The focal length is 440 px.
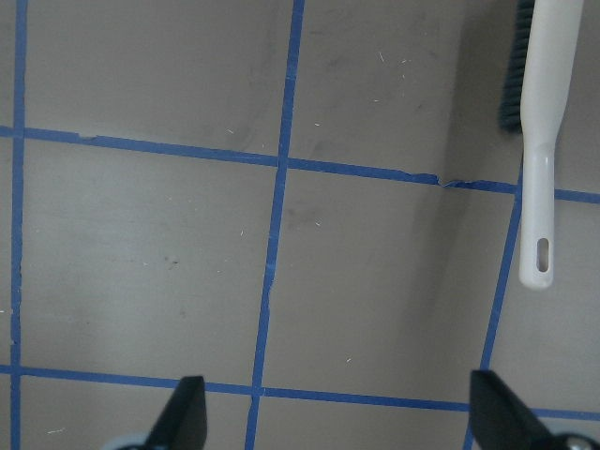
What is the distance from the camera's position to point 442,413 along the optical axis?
1.545 ft

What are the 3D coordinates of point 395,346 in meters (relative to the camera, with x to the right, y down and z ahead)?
(0.098, 0.125, 0.454)

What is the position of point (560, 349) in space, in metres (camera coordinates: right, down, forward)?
(0.276, 0.131, 0.463)

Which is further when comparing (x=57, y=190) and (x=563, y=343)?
(x=563, y=343)

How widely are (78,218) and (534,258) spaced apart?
40.9 centimetres

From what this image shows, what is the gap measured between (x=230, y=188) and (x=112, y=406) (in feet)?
0.856

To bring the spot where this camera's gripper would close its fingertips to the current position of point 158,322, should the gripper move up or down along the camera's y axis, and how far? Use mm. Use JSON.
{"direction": "down", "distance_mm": 38}

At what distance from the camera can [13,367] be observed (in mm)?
439

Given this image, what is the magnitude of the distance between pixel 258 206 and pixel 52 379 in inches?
10.94

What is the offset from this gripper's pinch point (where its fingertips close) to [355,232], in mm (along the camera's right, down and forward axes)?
(42, -52, 269)

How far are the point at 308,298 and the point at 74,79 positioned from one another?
0.300 m

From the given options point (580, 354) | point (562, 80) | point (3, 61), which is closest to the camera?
point (562, 80)

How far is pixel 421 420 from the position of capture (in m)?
0.471

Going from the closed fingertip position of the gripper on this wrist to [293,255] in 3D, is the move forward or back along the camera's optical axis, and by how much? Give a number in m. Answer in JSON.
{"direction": "forward", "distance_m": 0.271}

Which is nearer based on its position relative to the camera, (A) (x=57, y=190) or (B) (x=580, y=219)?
(A) (x=57, y=190)

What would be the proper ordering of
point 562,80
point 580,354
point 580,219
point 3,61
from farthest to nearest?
1. point 580,354
2. point 580,219
3. point 3,61
4. point 562,80

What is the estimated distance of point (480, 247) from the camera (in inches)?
17.24

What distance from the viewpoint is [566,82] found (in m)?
0.361

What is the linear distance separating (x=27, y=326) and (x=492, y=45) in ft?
1.723

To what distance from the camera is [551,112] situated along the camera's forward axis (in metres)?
0.361

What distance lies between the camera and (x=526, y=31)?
396 millimetres

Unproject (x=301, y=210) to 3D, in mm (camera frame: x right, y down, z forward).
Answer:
(0, -16, 423)

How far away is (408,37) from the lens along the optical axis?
0.398 metres

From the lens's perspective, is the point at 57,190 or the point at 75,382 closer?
the point at 57,190

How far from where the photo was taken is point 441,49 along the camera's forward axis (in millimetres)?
401

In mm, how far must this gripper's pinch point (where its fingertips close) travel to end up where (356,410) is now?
338

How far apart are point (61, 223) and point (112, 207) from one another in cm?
5.2
